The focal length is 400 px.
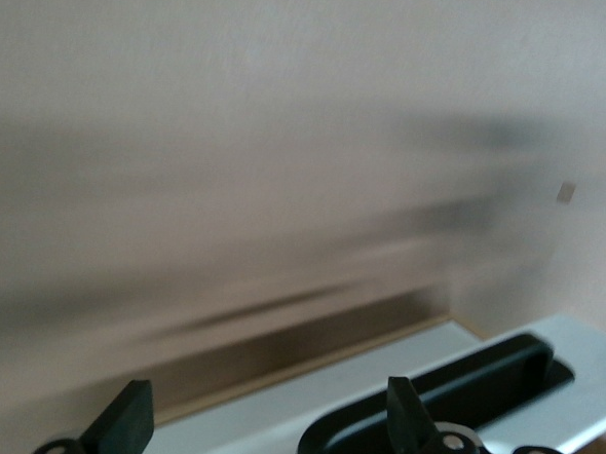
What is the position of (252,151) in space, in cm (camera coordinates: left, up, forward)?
(3.6, 5.4, 28.5)

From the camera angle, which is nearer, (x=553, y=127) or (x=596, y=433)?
(x=596, y=433)

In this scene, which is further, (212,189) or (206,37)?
(212,189)

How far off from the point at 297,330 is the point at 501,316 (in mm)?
298

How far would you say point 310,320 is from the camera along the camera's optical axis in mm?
360

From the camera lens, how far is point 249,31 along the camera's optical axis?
258 mm

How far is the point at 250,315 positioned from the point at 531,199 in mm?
345

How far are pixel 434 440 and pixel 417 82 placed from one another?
29.3 centimetres

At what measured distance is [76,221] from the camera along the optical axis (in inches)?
9.68

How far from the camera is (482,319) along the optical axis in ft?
1.597

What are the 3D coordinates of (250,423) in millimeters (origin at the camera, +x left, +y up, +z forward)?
(42, -154, 307)

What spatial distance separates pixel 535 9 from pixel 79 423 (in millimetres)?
517

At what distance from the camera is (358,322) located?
0.389 metres

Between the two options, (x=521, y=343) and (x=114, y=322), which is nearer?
(x=521, y=343)

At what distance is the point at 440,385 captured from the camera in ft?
0.703

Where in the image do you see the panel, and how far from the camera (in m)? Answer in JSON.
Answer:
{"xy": [263, 442], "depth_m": 0.290}

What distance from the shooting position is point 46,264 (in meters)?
0.245

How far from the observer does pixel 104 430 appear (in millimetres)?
113
